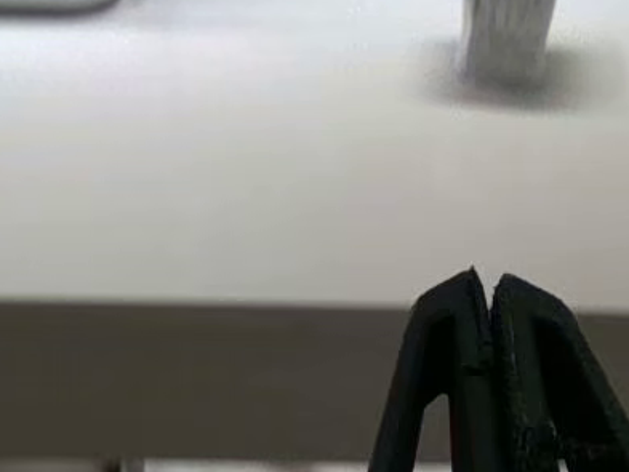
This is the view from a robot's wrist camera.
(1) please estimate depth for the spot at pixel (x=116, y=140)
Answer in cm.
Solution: 48.0
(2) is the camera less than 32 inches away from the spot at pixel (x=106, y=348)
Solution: Yes.
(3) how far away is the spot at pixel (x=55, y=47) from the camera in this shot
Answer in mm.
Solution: 546
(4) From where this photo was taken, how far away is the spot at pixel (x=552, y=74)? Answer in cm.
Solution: 52.1
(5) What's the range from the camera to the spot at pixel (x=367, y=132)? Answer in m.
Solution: 0.482
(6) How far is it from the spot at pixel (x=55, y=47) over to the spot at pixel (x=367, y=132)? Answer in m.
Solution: 0.171
